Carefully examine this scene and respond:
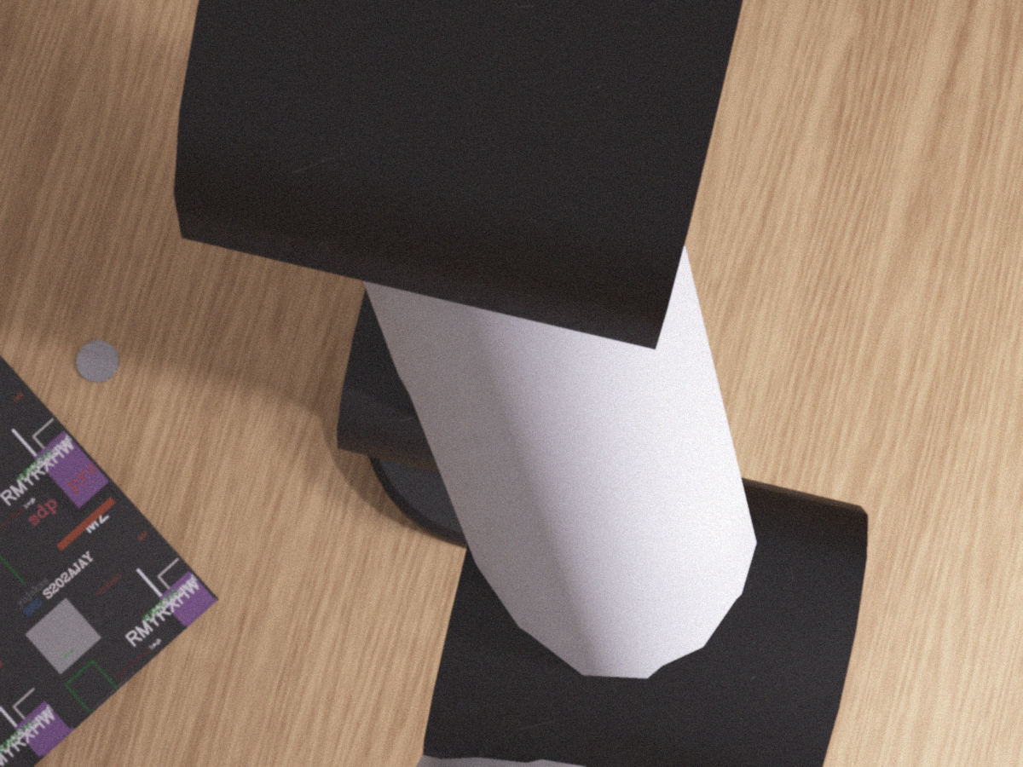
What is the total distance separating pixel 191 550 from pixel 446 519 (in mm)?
117

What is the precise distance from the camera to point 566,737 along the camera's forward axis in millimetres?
568

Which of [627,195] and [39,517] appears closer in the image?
[627,195]

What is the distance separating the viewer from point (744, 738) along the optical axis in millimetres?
560

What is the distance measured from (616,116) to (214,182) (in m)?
0.076

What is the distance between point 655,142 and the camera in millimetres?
419

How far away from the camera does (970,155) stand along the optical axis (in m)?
1.046

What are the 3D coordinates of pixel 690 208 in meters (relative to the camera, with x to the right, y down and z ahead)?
(0.032, -0.031, 0.422)

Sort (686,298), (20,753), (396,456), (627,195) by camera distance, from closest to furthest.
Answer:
(627,195) → (686,298) → (396,456) → (20,753)

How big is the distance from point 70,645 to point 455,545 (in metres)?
0.169

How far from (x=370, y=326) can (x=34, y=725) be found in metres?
0.292

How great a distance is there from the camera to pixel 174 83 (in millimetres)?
1051

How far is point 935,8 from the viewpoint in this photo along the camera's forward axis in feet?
3.463

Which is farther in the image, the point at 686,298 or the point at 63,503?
the point at 63,503

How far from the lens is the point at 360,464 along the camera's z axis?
1.027m

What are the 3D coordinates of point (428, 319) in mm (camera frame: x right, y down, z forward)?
(-17, -13, 472)

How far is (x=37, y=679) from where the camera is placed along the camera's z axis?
1003 mm

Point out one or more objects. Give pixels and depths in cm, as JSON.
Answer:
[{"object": "coin", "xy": [97, 361], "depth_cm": 103.2}]
